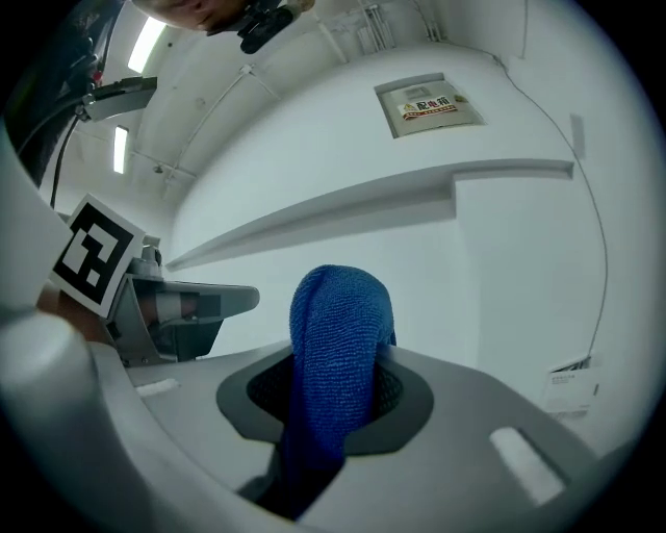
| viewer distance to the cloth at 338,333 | 0.07 m |
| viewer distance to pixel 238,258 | 1.18 m |
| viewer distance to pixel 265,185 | 0.90 m |
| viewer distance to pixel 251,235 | 1.13 m |
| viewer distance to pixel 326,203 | 0.75 m |
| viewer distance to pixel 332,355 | 0.07 m |
